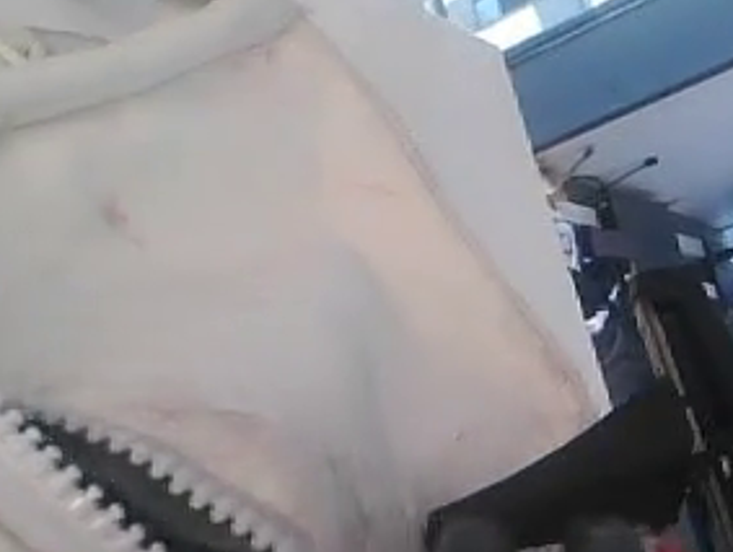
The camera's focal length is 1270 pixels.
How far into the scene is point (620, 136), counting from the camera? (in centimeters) 264.4 centimeters
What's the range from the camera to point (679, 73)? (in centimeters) 243.8 centimeters
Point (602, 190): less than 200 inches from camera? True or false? true
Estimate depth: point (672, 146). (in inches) 110.4 inches
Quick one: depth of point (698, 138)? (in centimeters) 277.5 centimeters
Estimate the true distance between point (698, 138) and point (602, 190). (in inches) 12.1 inches
